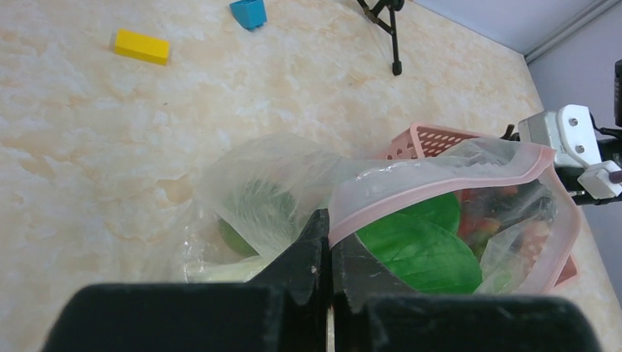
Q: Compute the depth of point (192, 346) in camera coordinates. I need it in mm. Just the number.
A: 31
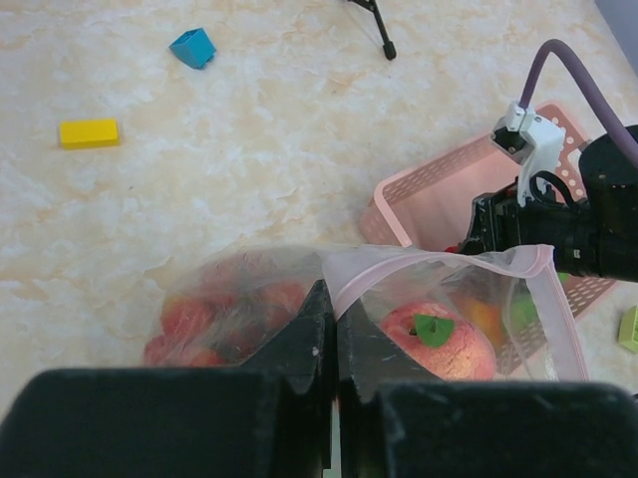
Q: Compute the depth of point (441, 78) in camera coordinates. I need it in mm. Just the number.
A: 586
